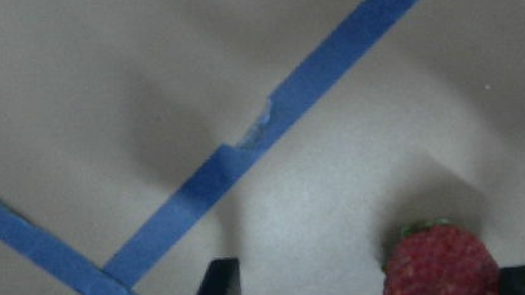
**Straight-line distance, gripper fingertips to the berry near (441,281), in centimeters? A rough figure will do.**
Approximately 3 cm.

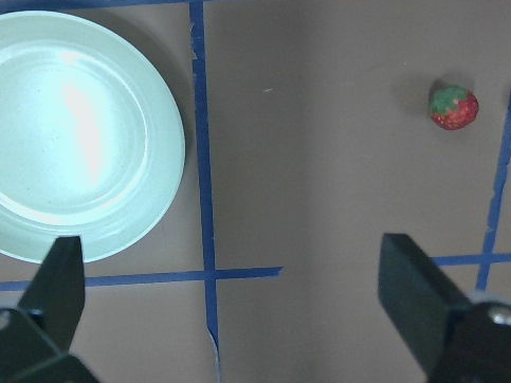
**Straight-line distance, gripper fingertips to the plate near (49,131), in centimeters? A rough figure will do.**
Approximately 25 cm.

